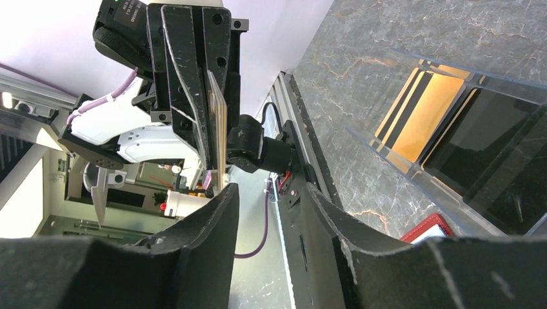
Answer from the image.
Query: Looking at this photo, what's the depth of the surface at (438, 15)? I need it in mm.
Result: Around 317 mm.
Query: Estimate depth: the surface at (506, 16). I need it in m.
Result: Roughly 0.247 m.
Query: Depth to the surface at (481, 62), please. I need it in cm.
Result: The surface at (481, 62) sits about 25.6 cm away.
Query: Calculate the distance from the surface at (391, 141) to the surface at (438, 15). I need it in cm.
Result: Around 15.8 cm.
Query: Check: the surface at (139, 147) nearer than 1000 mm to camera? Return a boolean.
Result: true
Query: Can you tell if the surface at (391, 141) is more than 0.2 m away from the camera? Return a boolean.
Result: true
